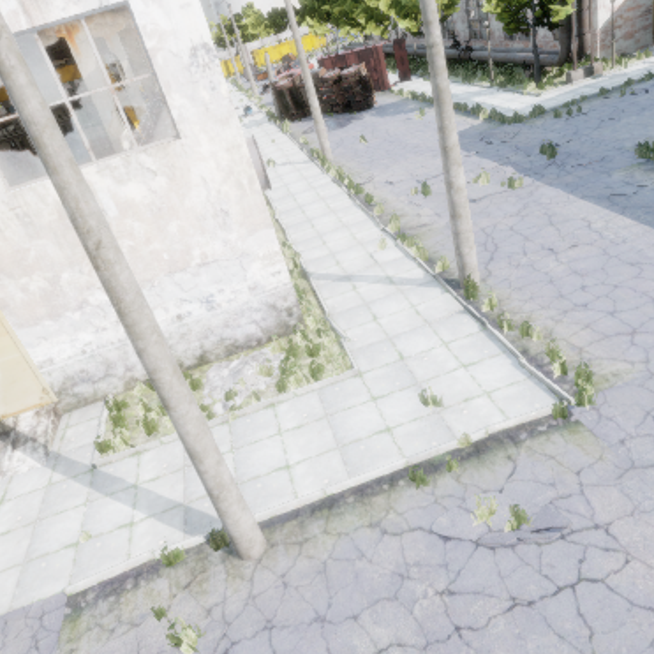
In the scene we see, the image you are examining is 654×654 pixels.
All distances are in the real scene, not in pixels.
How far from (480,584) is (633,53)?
33561 millimetres

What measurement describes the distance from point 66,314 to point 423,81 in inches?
1415

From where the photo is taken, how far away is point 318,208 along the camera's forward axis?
22.8 metres

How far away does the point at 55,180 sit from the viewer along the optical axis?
595 cm

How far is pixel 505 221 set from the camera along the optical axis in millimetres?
17190

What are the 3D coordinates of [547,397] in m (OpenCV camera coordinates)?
(4.03, 1.28, 10.27)

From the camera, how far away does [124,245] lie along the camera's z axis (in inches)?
501

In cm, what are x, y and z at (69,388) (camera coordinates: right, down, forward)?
(-635, 152, 1399)

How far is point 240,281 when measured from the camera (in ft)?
45.0

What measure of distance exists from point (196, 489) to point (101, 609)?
2.48 m

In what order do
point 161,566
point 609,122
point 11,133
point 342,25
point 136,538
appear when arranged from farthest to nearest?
point 342,25 > point 11,133 > point 609,122 > point 136,538 > point 161,566

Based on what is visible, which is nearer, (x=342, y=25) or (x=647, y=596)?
(x=647, y=596)

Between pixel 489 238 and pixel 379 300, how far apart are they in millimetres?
4088

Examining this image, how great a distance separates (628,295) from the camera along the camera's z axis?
12295 mm

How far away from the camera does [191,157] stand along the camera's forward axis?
12194mm

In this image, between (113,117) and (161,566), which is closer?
(161,566)

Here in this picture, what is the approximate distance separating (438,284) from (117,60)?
1588 cm

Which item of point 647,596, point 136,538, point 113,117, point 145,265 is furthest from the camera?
point 113,117

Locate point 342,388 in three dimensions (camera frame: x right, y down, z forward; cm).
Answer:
(35, 132, 1212)

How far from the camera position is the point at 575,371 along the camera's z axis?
10.7 metres

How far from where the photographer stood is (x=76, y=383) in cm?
1396

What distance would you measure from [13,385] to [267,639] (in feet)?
30.8

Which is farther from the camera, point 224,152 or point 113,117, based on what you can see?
point 113,117
